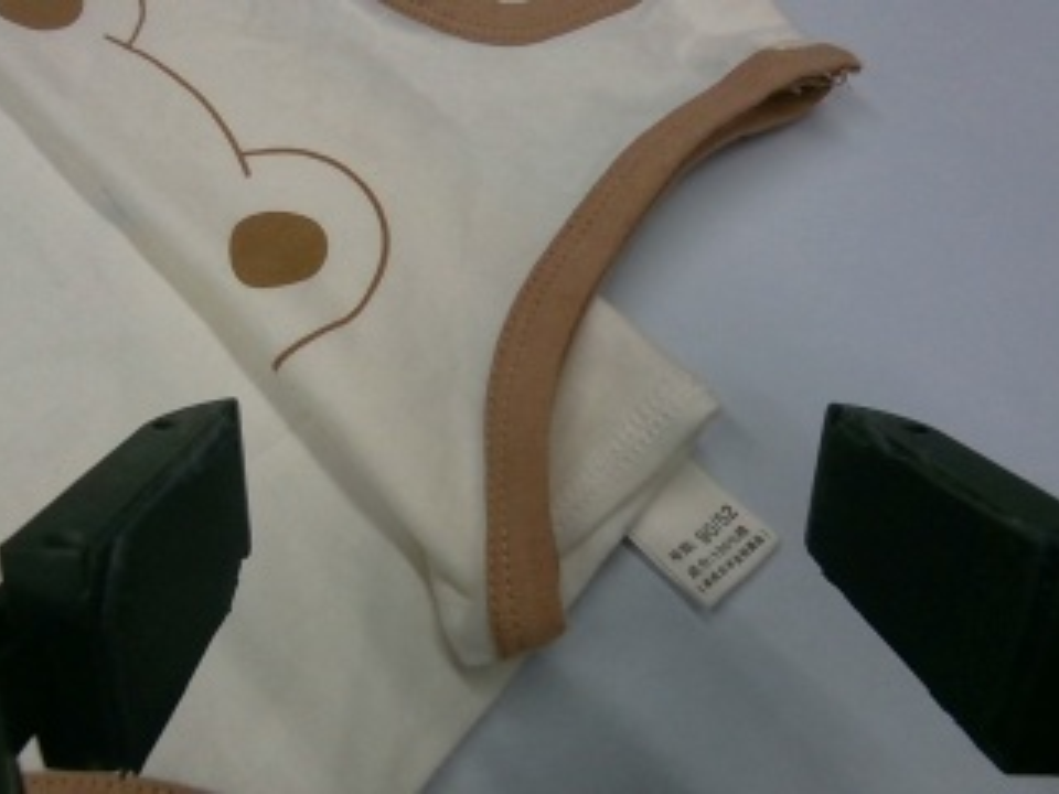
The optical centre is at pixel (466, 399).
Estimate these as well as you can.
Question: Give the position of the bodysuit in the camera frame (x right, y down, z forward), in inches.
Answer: (-1.3, -1.3, 6.4)

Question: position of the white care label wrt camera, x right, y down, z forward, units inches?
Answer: (1.7, 1.1, 5.1)

